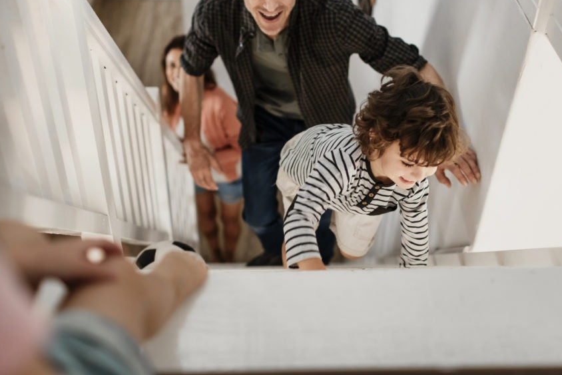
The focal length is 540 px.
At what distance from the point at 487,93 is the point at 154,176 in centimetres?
137

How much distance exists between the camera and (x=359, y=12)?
5.46 feet

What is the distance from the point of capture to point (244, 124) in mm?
2078

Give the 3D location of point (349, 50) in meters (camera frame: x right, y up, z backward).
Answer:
(0.22, 0.44, -1.74)

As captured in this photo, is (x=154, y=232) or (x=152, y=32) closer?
(x=154, y=232)

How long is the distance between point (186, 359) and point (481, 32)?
1.18 meters

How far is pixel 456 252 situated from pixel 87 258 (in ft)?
4.27

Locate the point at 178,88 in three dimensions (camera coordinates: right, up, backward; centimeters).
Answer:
(-47, 46, -248)

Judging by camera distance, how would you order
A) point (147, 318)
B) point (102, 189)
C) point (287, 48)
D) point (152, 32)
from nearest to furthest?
point (147, 318)
point (102, 189)
point (287, 48)
point (152, 32)

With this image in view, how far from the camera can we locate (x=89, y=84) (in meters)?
1.24

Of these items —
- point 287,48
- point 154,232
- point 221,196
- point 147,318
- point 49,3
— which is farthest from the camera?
point 221,196

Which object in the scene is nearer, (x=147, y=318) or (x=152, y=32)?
(x=147, y=318)

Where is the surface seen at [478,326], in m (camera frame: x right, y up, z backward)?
(0.26, -0.18, -0.70)

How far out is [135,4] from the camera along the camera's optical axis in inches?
173

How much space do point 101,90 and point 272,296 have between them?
896 mm

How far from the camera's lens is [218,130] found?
2550 millimetres

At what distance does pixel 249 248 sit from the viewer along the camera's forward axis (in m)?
3.25

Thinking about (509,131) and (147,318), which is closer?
(147,318)

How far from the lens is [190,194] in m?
2.97

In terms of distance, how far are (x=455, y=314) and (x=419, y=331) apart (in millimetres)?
58

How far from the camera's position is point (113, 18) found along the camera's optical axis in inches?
169

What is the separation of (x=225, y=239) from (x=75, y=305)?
2.56m

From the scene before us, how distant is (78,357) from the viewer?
0.51 metres
